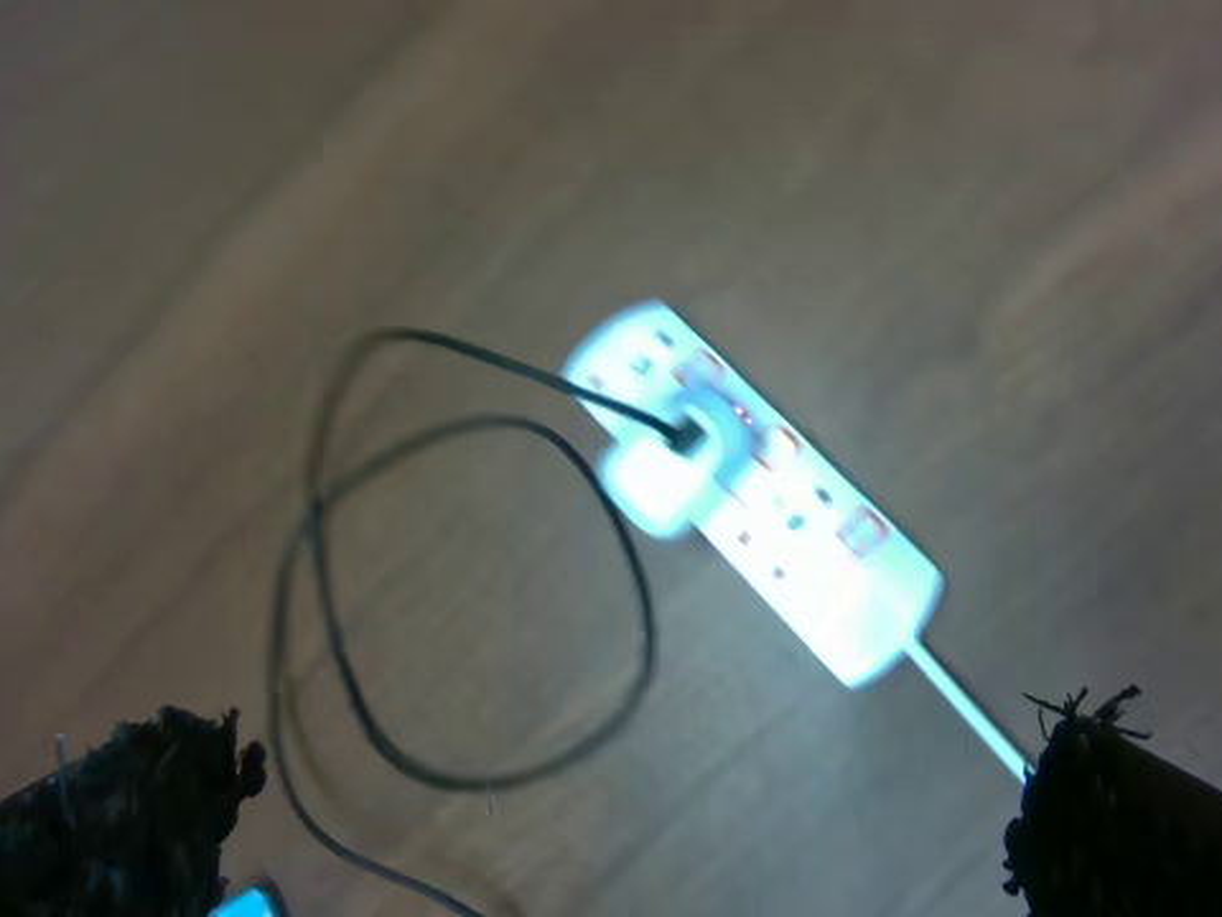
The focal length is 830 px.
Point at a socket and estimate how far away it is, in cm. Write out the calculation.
Position in the image: (782, 510)
Edge pixels: (762, 600), (865, 494)
Size in the image = sqrt((865 - 762)^2 + (600 - 494)^2) = 148 px
Actual size: about 6.8 cm
Distance from the camera = focal length * actual size / size in the image = 830 * 6.8 / 148 = 38.1 cm
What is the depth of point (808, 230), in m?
0.421
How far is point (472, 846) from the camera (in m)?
0.431
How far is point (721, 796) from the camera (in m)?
0.396
